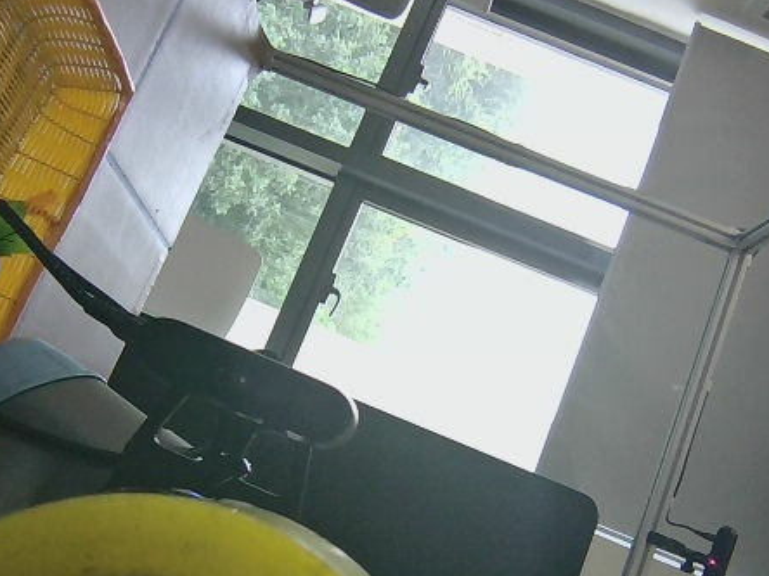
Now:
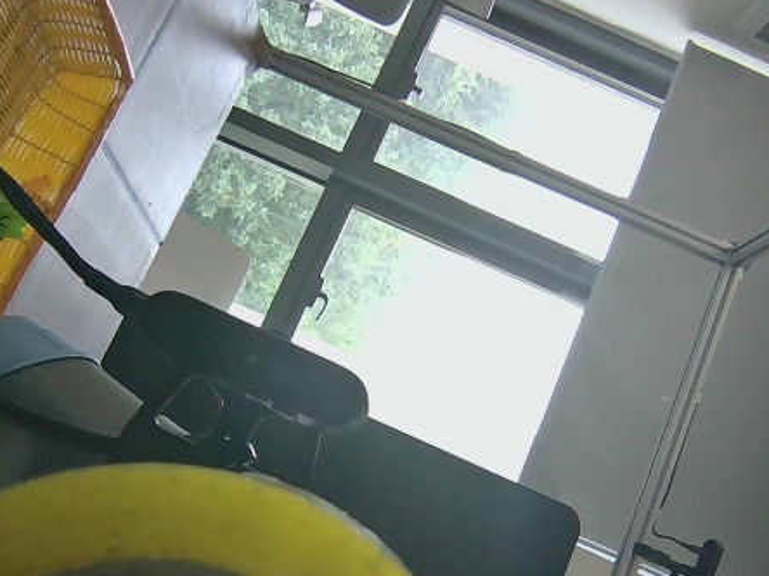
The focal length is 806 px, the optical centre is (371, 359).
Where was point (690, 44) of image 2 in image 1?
[697, 26]
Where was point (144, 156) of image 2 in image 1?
[149, 164]
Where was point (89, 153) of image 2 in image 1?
[92, 166]
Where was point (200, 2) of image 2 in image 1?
[199, 10]
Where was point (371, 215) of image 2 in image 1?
[381, 209]
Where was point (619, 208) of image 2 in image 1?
[627, 199]
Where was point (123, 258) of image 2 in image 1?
[133, 265]
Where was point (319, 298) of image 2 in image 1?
[331, 294]
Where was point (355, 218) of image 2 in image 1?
[367, 212]
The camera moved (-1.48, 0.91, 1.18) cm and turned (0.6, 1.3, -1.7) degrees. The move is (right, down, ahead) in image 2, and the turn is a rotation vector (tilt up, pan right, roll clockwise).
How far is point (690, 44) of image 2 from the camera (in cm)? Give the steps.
In image 1: (697, 26)
Lens distortion: small
With the camera's turn undone = (697, 26) rotated by (-0.6, -1.3, 1.7) degrees = (684, 48)
Shift in x = 684 - 690 = -6 px, too small to triangulate
Estimated depth ~ 281.6 cm
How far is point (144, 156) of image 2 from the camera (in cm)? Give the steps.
In image 1: (149, 164)
Lens distortion: small
With the camera's turn undone = (149, 164) rotated by (-0.6, -1.3, 1.7) degrees = (136, 165)
Shift in y = 165 - 156 = 9 px, too small to triangulate
Estimated depth ~ 111.7 cm
